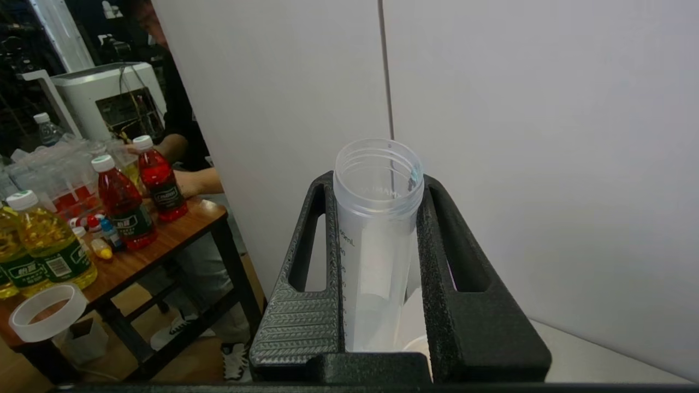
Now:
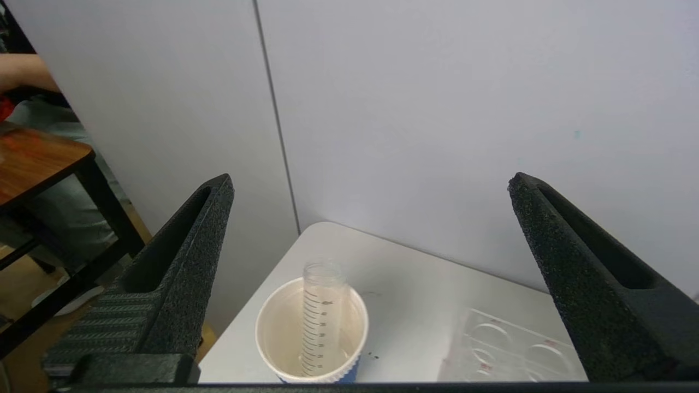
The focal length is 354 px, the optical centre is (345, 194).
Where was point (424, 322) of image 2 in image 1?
out of view
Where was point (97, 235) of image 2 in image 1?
[216, 283]
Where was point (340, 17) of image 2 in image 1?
[466, 114]
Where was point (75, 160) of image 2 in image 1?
[215, 219]
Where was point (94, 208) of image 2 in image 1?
[219, 259]
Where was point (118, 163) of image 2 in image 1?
[245, 222]
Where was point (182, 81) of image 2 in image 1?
[316, 159]
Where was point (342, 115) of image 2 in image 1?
[461, 191]
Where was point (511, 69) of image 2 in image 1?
[634, 157]
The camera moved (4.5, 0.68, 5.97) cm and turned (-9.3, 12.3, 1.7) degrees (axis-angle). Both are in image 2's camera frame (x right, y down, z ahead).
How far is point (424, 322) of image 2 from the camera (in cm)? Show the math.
Same point in image 1: out of view, so can't triangulate
Depth by eye ~ 35.5 cm
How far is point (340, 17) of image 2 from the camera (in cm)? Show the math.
Same point in image 1: (466, 114)
Lens distortion: small
Without the rotation = (466, 114) rotated by (9.3, -12.3, -1.7) degrees = (386, 54)
Parallax in x = 386 - 340 = 46 px
Pixels from centre = 386 - 345 = 41 px
Depth = (focal length * move right - pixels from centre * move ahead) / parallax = (354 * 4.5 - 41 * 5.97) / 46 = (1593 - 244.77) / 46 = 1348.23 / 46 = 29.3 cm
